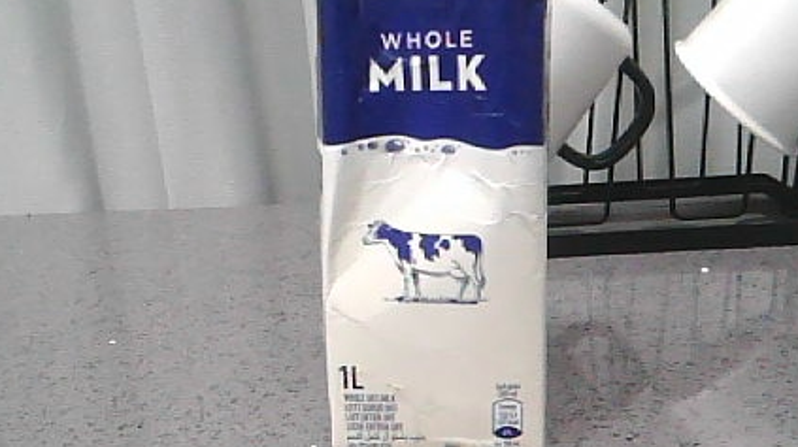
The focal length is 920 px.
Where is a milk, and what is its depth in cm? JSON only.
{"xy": [432, 12], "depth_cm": 26.9}
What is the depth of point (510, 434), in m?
0.314
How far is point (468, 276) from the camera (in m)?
0.293
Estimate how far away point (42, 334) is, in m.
0.471
